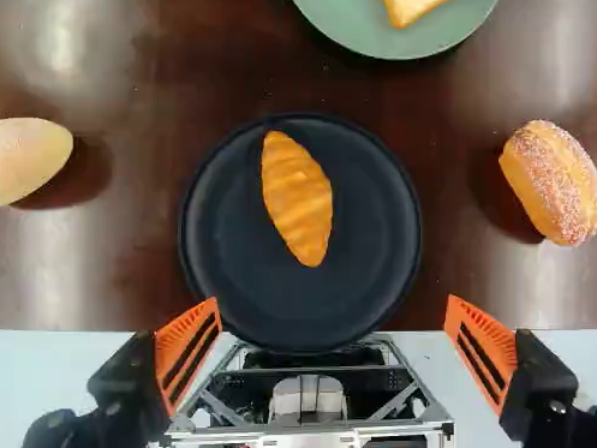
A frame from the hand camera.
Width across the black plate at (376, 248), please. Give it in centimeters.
About 25.6 centimeters

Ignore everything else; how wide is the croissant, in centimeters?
About 6.8 centimeters

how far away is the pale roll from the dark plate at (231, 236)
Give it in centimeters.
About 20.7 centimeters

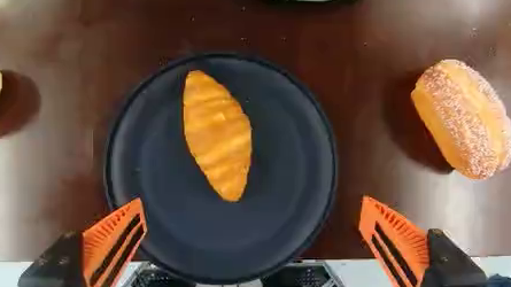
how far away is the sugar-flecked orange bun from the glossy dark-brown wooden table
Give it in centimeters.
About 45.9 centimeters

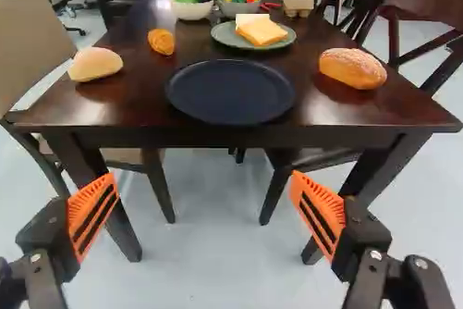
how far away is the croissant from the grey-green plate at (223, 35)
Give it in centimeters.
About 20.8 centimeters

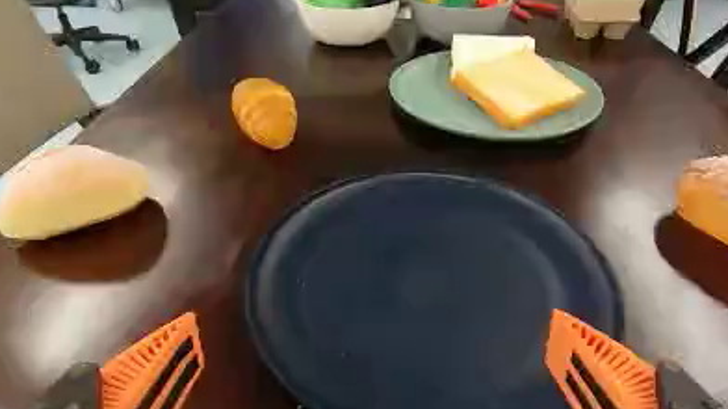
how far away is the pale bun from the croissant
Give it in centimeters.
About 19.6 centimeters

